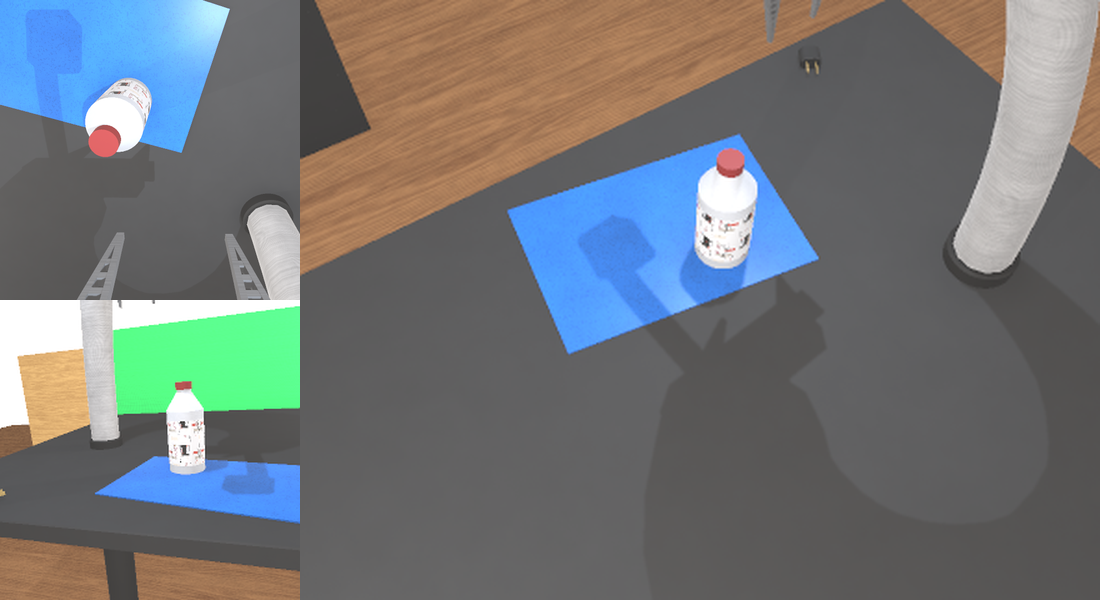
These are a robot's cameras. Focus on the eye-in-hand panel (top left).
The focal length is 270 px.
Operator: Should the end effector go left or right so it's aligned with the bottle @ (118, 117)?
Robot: left
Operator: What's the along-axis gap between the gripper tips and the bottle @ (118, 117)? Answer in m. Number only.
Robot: 0.162
